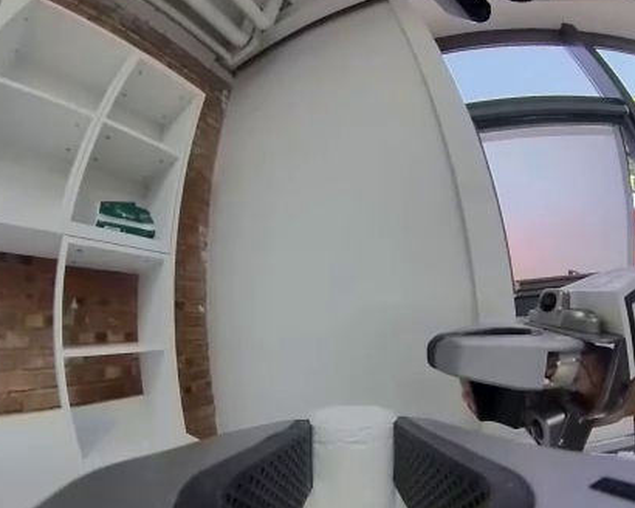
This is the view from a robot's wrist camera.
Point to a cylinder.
(353,473)

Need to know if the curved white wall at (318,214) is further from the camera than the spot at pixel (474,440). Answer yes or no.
Yes.

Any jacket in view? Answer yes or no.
No.

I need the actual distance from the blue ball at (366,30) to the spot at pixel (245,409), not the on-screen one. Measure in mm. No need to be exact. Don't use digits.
Blue ball not found.

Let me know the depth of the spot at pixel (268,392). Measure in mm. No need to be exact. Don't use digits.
Seven hundred eighty-four millimetres.

